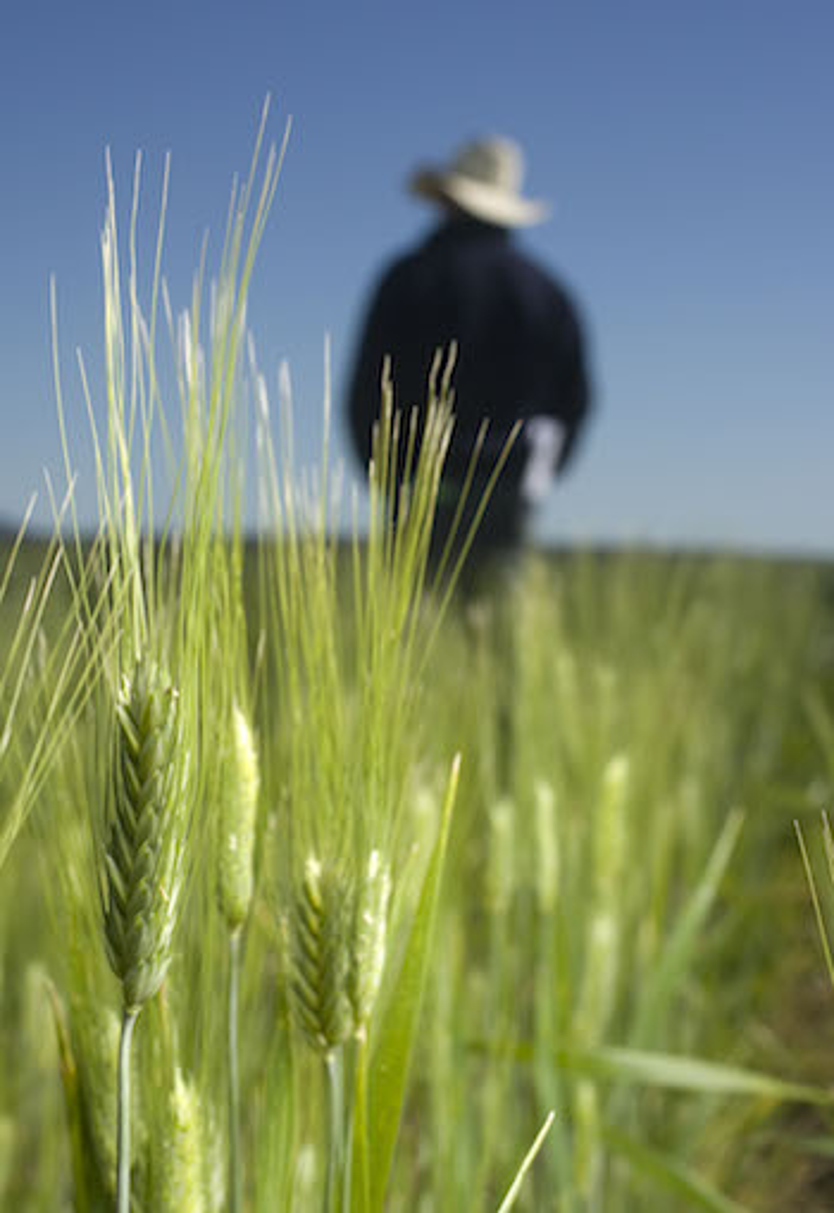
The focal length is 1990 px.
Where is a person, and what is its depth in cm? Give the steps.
Position in the image: (487, 344)
Endpoints: (463, 148), (496, 554)
Size in pixels = sqrt((496 - 463)^2 + (554 - 148)^2) = 407 px
True size ≈ 101.3 cm
Distance from the camera = focal length * true size / size in pixels = 1990 * 101.3 / 407 = 495.3 cm
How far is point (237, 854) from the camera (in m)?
1.76
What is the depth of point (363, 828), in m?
1.75
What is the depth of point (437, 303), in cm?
482.0
